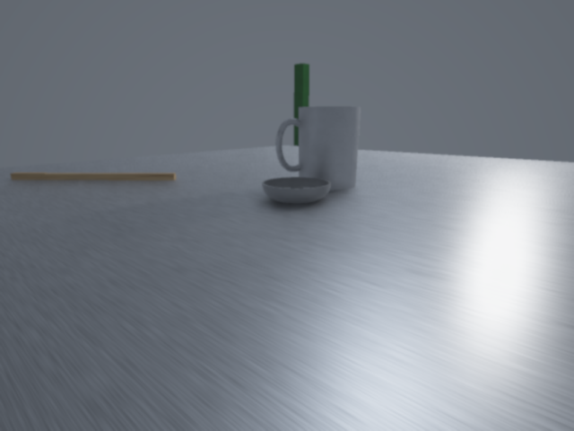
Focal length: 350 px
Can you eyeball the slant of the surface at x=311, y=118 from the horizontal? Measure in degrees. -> Around 90°
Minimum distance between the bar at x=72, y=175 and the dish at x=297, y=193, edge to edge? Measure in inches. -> Around 8 in
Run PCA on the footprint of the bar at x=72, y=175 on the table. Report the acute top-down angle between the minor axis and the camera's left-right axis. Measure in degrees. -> Around 89°
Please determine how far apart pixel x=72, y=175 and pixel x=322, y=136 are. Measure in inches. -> Around 18 in
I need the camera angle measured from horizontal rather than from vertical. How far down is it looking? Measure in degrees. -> Around 15°
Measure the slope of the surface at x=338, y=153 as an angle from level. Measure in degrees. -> Around 89°
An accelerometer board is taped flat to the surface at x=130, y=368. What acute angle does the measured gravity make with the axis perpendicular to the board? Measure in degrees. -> Around 0°
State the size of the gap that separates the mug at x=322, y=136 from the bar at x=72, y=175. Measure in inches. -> Around 8 in
